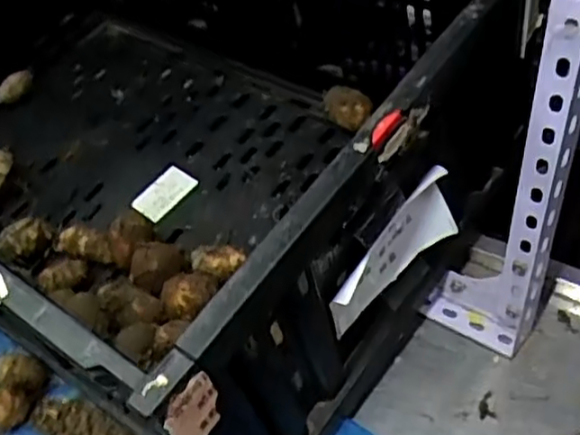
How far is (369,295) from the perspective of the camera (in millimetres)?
488

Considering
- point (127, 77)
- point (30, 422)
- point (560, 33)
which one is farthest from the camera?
point (127, 77)

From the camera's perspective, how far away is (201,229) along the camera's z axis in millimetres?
643

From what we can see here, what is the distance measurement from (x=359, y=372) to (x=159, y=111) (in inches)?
14.61

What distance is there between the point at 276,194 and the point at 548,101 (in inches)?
11.47

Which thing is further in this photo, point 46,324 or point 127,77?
point 127,77

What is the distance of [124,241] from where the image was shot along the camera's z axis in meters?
0.60

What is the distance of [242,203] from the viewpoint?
0.65 m

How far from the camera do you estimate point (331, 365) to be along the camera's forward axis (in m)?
0.48

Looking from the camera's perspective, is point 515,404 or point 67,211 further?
point 67,211

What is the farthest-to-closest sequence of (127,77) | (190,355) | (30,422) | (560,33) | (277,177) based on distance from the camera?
1. (127,77)
2. (277,177)
3. (30,422)
4. (560,33)
5. (190,355)

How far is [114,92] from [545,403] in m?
0.55

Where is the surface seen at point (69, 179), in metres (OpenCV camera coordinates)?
(-0.228, -0.039, 0.711)

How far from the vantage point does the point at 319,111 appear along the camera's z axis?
2.243 feet

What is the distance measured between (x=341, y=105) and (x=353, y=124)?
0.068ft

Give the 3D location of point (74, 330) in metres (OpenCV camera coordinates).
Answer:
(-0.107, 0.056, 0.340)

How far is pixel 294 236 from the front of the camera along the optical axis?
35.0 centimetres

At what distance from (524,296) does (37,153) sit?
1.690 ft

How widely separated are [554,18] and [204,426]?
11.56 inches

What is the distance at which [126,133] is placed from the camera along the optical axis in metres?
0.74

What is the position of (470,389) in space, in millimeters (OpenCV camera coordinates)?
(141, 134, 535)

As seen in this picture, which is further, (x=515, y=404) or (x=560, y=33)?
(x=515, y=404)

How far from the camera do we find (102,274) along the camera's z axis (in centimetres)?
62.5
